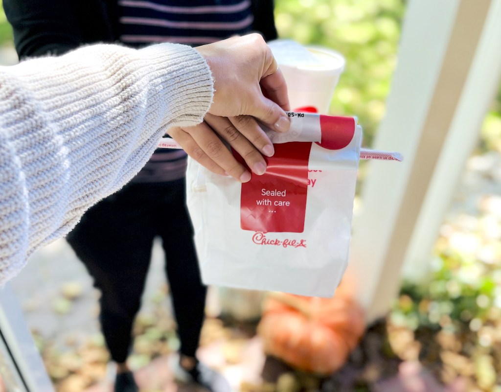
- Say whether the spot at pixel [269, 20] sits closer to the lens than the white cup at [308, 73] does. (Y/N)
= N
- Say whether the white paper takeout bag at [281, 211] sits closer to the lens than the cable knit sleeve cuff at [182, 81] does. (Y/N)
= N
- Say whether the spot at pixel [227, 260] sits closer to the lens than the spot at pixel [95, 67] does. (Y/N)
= N
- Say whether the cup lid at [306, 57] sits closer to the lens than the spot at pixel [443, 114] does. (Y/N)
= Y
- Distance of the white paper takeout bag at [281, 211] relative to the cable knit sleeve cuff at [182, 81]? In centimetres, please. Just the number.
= 18.3
